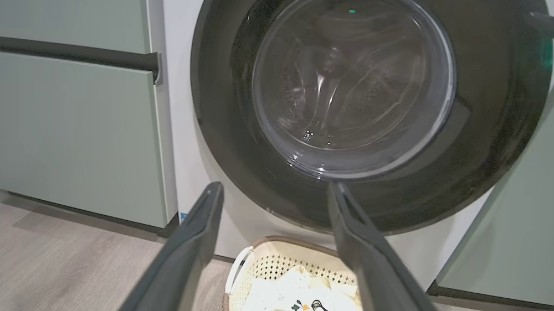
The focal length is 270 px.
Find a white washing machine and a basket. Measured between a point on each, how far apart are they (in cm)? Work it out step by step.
White washing machine: pixel (335, 43), depth ≈ 42.3 cm
Basket: pixel (276, 253), depth ≈ 59.1 cm
Difference in the image plane ≈ 40.5 cm
Depth difference = 59.1 − 42.3 = 16.8 cm
Distance = √(difference in the image plane² + depth difference²) = √(40.5² + 16.8²) = 43.8 cm
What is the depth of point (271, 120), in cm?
50.6
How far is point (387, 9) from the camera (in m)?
0.38
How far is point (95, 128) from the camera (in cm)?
55.8
